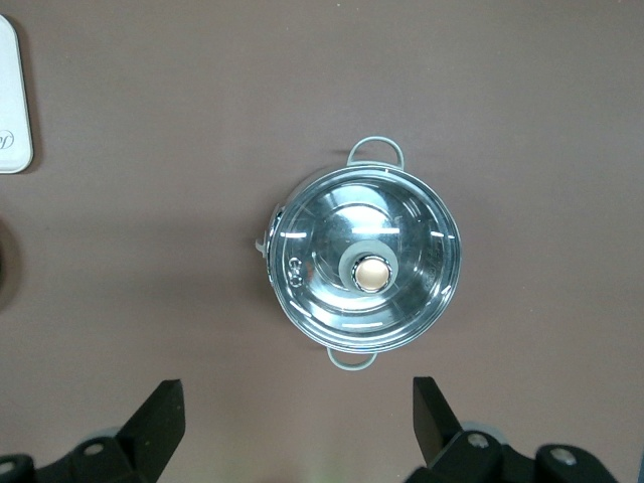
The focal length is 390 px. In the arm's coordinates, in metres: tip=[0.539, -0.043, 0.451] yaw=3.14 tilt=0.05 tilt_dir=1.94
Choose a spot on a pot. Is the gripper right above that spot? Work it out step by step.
Pot: at (360, 246)
Going straight down, the gripper lands at: (309, 240)
Error right in the picture ≈ 0.061 m
Error up in the picture ≈ 0.009 m
Picture right, in the arm's axes = (cos(yaw), sin(yaw)) = (cos(3.14), sin(3.14)) = (-1.000, 0.002)
Picture up, in the arm's axes = (-sin(yaw), cos(yaw)) = (-0.002, -1.000)
Move = error right × picture right + error up × picture up = 0.061 × (-1.000, 0.002) + 0.009 × (-0.002, -1.000) = (-0.061, -0.009) m
Target = tip + move = (0.539, -0.043) + (-0.061, -0.009) = (0.478, -0.052) m
Length of the move = √((-0.061)² + (-0.009)²) = 0.062 m
Lined up (within 0.02 m)? 0.062 ≥ 0.02, so no
